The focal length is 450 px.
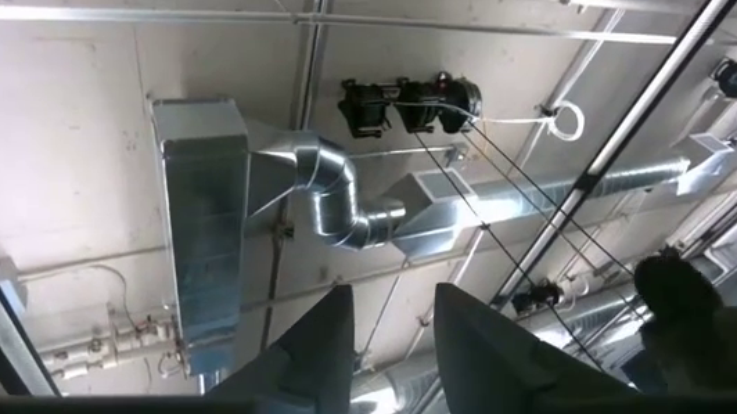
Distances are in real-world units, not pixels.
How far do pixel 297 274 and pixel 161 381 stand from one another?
1366 mm

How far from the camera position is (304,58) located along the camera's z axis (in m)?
2.084

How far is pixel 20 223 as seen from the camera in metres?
2.014

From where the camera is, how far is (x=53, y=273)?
2282mm

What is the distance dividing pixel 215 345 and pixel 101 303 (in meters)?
0.749

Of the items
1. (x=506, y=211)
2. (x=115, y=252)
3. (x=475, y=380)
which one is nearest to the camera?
(x=475, y=380)

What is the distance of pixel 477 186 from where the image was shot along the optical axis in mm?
3067

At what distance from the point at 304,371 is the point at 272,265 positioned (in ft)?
10.476

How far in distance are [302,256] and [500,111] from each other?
1669 mm

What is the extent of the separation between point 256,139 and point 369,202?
84.8 cm

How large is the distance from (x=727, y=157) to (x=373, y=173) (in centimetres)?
393.6

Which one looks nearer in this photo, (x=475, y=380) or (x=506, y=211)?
(x=475, y=380)

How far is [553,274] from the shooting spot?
17.339ft

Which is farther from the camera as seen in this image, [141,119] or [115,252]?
[115,252]

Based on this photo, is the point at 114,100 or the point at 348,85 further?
the point at 348,85

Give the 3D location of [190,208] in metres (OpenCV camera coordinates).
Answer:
(-0.823, 0.007, 2.047)

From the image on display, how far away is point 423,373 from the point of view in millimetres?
5053

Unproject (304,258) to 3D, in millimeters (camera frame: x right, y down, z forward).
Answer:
(-472, 375, 3255)

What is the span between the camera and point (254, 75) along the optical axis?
2.035 m

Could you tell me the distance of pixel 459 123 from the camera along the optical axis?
249.6 cm

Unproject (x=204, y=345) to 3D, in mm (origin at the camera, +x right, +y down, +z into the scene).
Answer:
(-1081, 911, 2877)

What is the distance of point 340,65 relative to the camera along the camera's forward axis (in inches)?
85.18

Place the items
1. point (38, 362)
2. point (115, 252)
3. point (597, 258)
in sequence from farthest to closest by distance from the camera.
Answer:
1. point (597, 258)
2. point (115, 252)
3. point (38, 362)
